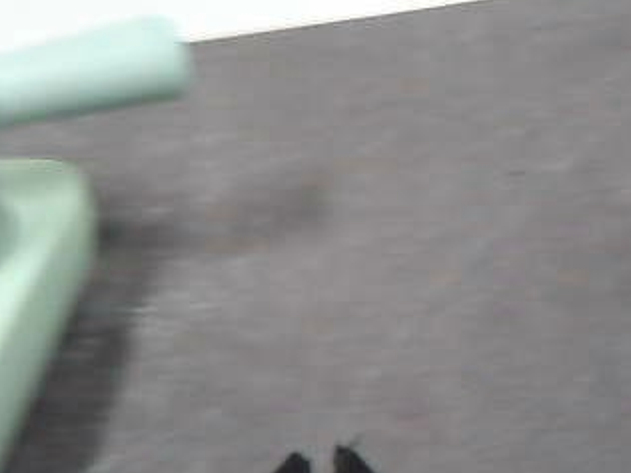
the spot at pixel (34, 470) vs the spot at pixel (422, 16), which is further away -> Probably the spot at pixel (422, 16).
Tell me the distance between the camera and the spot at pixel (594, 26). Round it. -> Looks like 0.62m.
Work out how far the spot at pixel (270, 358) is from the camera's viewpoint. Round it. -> Depth: 0.35m.
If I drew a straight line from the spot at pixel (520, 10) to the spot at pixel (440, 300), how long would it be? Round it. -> About 0.38m apart.
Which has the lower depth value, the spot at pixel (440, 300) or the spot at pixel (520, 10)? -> That would be the spot at pixel (440, 300).
